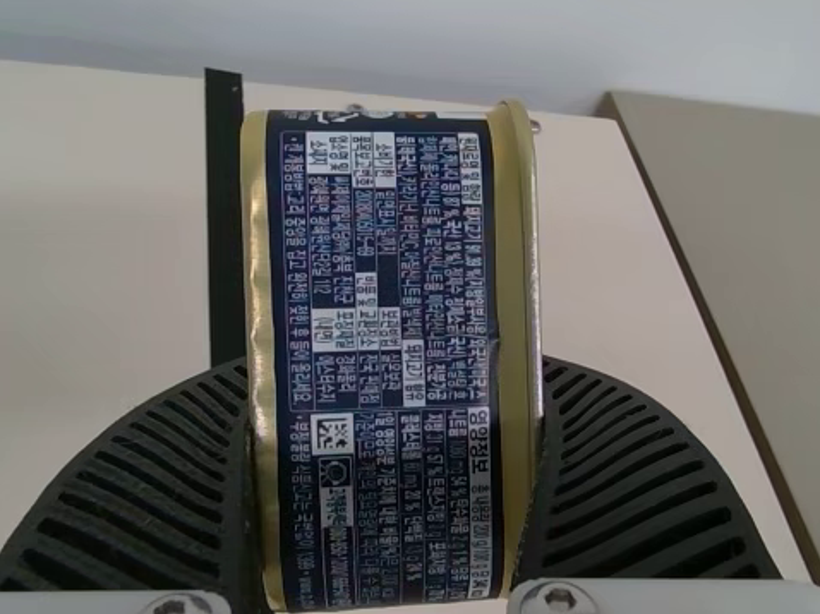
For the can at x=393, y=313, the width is 0.045 meters.
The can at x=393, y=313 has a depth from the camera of 0.104 meters.
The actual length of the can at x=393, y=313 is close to 0.077 meters.
